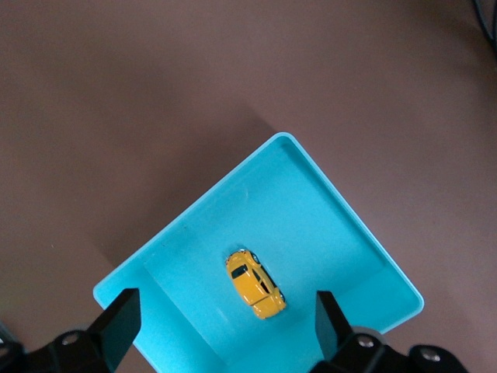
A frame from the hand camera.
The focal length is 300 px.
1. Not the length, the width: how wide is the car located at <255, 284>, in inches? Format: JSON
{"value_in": 1.9}
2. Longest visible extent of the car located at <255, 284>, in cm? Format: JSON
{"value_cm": 10.3}
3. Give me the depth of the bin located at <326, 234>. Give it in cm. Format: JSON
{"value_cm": 41.7}
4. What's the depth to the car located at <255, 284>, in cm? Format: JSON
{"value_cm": 40.9}
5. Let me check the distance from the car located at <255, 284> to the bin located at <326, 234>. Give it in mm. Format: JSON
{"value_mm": 119}
